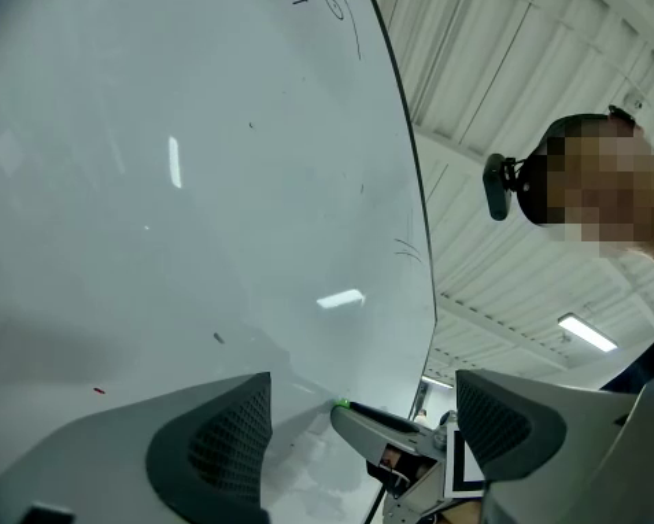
Input: How far from the magnet near [340, 402] is the point at [531, 279]? Roughly is fine.
Output: 2.47 m.
Input: What depth would a depth sensor at the camera report for the point at [438, 332]? Roughly is fine.
Output: 2.74 m.
Input: Camera distance of the magnet near [340, 402]? Roughly is fine.
Output: 0.23 m.
